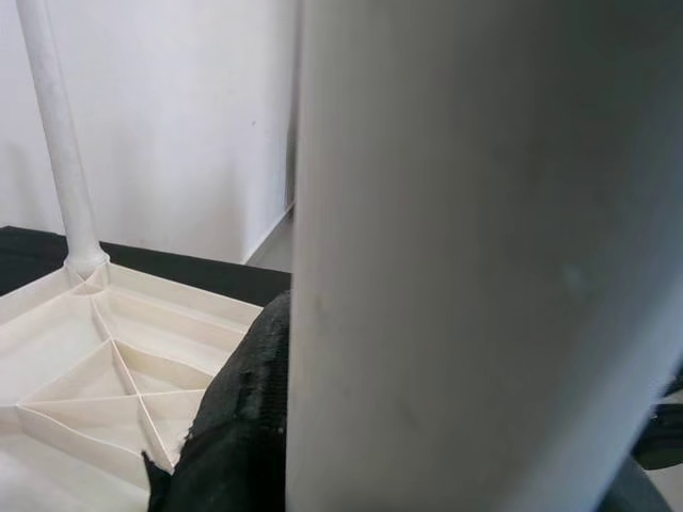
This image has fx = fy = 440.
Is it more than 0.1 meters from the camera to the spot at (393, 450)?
Nope
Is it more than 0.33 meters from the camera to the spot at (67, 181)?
Yep
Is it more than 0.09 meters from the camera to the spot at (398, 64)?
Nope
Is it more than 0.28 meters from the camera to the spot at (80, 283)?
Yep
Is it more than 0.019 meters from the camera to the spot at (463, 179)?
Yep
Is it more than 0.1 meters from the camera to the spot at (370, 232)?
Nope
